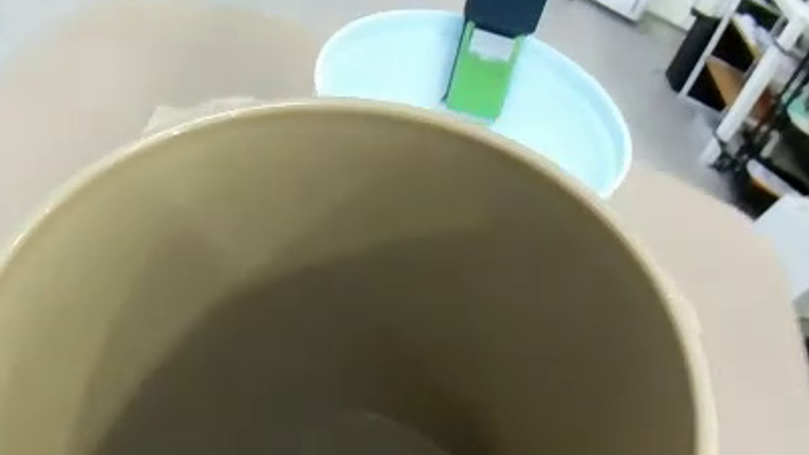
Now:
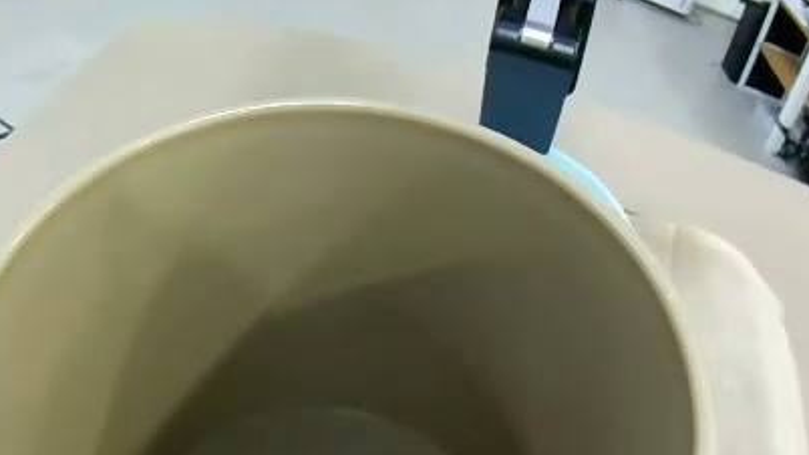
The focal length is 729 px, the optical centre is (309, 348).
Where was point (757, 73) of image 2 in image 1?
[700, 85]
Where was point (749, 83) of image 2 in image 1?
[691, 94]
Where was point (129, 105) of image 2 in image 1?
[95, 78]
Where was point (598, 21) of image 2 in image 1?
[548, 19]
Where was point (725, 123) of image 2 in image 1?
[663, 132]
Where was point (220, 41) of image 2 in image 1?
[186, 21]
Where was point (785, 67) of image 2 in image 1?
[729, 82]
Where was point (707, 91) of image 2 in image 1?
[649, 98]
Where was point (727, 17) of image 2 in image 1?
[676, 27]
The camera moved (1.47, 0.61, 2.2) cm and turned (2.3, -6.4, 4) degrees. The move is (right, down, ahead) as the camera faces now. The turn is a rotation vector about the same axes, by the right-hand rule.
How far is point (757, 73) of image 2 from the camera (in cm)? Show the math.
Same point in image 1: (700, 85)
Lens distortion: too large to triangulate
Depth by eye ≈ 247.8 cm
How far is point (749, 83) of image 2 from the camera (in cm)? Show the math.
Same point in image 1: (691, 94)
Lens distortion: too large to triangulate
Depth by eye ≈ 252.1 cm
